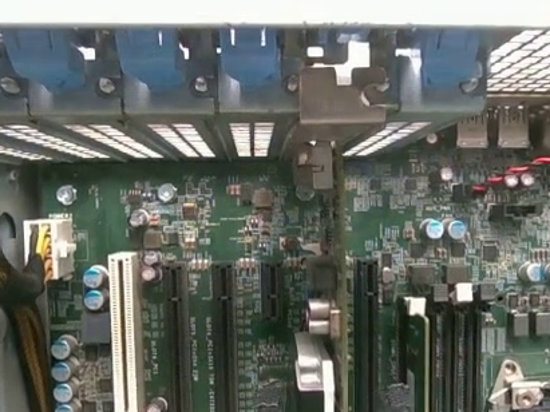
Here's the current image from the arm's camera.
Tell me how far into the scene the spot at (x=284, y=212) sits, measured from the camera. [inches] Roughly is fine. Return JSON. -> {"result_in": 9}
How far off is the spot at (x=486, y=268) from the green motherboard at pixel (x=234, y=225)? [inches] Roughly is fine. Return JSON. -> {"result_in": 5}
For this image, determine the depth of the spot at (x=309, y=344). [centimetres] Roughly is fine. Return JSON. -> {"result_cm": 18}
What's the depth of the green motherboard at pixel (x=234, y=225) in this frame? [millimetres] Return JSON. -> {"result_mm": 230}
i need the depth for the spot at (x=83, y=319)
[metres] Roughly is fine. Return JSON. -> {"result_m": 0.22}
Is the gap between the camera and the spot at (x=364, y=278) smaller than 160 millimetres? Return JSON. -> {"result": false}
